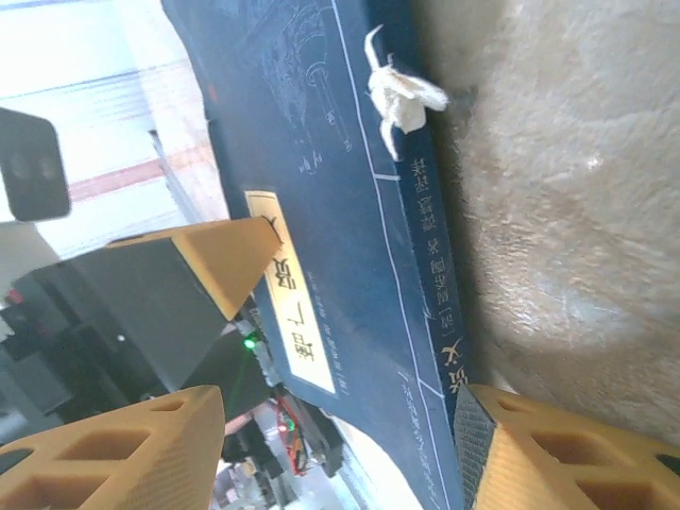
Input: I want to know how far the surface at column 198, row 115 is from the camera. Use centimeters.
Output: 26
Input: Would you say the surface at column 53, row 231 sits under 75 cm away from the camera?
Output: yes
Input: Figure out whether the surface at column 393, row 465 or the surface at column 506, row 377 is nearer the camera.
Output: surface at column 506, row 377
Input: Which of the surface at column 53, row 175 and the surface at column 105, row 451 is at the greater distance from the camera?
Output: surface at column 53, row 175
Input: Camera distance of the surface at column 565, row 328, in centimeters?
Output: 7
